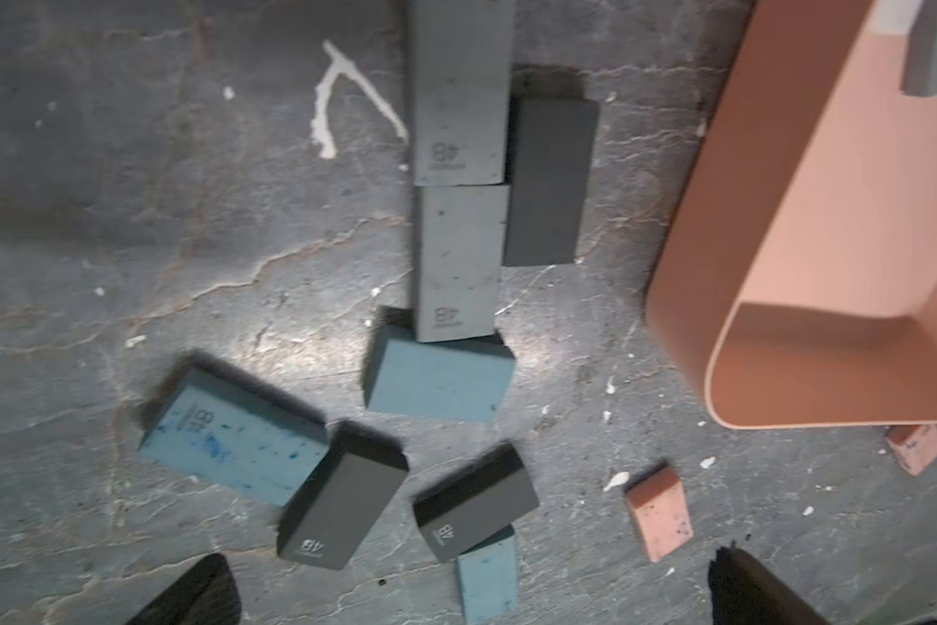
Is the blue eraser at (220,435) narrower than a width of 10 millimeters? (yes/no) No
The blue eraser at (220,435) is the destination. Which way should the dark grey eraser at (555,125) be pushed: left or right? Left
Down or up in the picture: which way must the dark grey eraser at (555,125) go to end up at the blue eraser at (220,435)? Down
